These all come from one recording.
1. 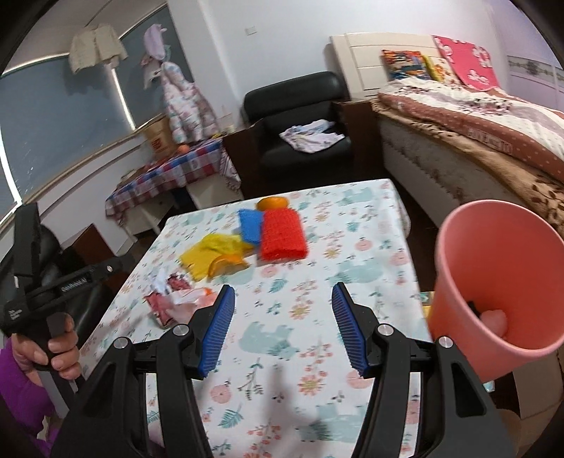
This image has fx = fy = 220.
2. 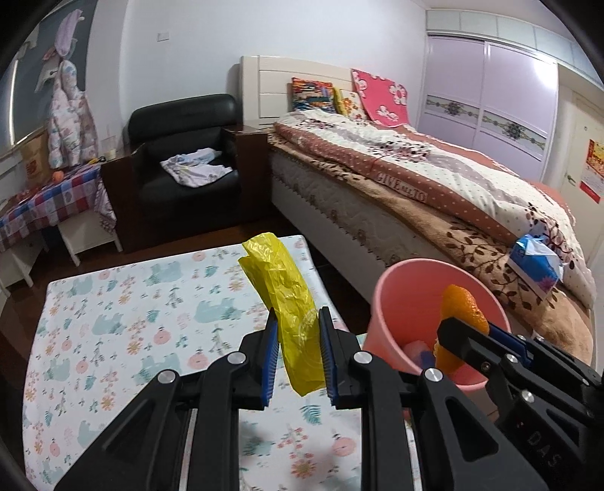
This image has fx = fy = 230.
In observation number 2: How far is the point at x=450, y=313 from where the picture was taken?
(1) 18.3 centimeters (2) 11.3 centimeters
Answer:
2
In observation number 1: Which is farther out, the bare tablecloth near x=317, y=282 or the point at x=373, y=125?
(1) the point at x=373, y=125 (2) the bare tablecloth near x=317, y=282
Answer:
1
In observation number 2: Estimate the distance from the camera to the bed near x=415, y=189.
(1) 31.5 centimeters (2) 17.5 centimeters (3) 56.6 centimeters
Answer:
3
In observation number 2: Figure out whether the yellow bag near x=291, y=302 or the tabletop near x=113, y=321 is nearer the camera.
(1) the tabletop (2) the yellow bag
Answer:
2
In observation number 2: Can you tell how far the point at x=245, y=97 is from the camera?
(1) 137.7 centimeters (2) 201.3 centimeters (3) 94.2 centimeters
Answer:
1
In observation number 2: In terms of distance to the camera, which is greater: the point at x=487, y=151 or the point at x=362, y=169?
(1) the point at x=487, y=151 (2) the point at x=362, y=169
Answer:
1
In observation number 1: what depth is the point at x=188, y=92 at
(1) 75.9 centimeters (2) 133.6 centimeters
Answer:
2
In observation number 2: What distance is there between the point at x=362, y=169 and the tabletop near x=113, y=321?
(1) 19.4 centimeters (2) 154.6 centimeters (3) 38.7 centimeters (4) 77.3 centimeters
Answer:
4
